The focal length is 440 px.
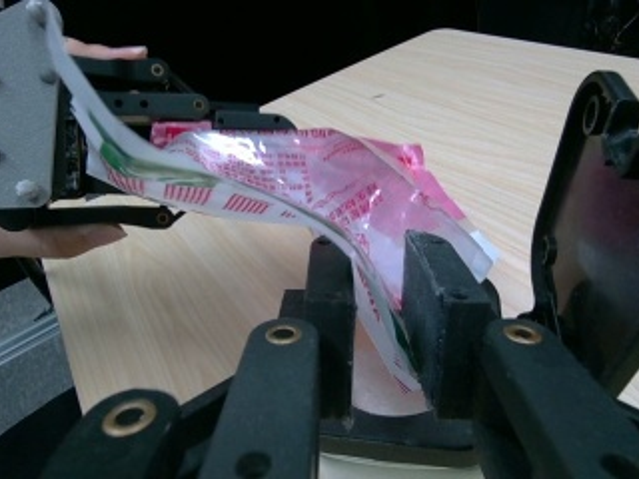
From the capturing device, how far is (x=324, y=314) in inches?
3.03

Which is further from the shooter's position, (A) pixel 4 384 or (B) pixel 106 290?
(A) pixel 4 384

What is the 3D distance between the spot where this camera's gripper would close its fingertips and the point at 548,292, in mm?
68

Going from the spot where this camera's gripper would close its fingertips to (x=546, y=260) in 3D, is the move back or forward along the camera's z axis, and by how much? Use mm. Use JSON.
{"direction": "forward", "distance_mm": 31}

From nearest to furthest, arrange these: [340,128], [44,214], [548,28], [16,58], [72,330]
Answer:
1. [16,58]
2. [44,214]
3. [72,330]
4. [340,128]
5. [548,28]

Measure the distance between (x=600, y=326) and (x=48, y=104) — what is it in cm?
15.6

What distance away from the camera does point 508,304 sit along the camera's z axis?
251mm

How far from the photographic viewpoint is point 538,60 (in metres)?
0.492

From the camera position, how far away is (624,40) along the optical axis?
5.442 ft

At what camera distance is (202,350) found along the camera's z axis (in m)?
0.276

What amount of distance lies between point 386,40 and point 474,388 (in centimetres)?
160.0

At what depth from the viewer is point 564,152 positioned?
129 millimetres

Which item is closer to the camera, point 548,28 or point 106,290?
point 106,290

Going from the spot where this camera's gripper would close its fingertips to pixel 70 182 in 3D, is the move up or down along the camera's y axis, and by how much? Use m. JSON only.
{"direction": "up", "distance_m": 0.029}

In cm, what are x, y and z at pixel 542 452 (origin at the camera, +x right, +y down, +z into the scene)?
(2.7, 2.6, 5.1)

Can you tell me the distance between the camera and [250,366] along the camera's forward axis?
2.54 inches

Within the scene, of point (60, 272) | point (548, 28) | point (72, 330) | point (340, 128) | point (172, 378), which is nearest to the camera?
point (172, 378)

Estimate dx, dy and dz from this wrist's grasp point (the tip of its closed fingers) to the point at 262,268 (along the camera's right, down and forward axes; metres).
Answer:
(-0.055, 0.015, 0.211)

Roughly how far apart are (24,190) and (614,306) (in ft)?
0.501

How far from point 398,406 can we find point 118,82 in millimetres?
201

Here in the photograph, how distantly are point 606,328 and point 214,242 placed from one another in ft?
1.007

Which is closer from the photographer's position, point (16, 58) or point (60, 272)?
point (16, 58)

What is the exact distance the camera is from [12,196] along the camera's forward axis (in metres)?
0.127

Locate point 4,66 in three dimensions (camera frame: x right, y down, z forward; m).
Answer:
(-0.087, -0.048, 0.123)

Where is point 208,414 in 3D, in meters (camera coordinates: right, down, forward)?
(-0.017, 0.027, 0.067)

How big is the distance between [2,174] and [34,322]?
4.648ft

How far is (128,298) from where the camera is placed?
32.8 cm
